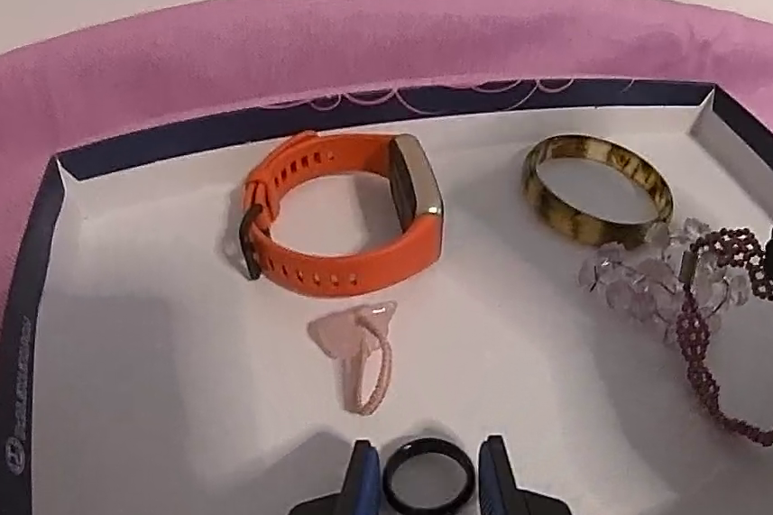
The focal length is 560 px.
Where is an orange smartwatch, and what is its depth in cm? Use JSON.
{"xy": [329, 153], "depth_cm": 19.2}
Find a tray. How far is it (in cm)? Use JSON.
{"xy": [169, 406], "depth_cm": 13.6}
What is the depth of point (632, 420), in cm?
14.8
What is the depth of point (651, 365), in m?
0.16
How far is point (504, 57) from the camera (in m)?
0.27
